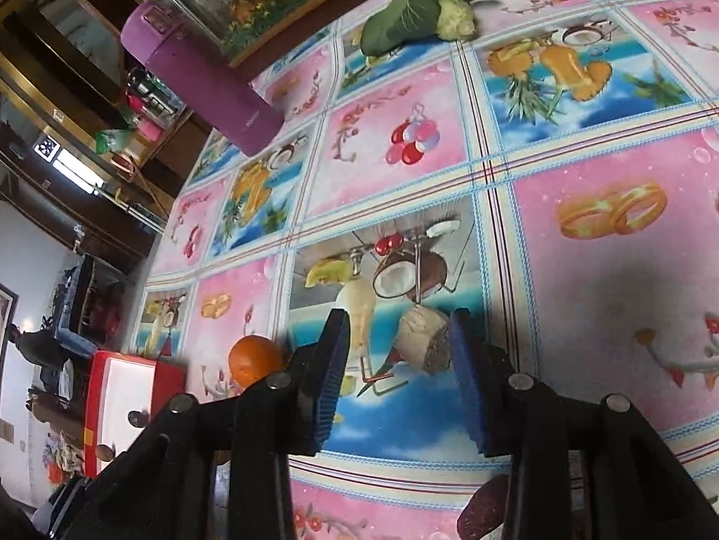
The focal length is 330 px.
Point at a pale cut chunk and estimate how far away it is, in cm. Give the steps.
Pixel: (423, 339)
Opposite edges: (416, 368), (434, 308)
Apparent span = √((434 - 416)² + (368 - 308)²) = 63 px
True span ≈ 2.5 cm
Distance from the camera = focal length · true span / apparent span = 330 · 2.5 / 63 = 13.1 cm
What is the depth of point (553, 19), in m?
0.213
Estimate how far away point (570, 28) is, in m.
0.197
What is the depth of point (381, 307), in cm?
16.7
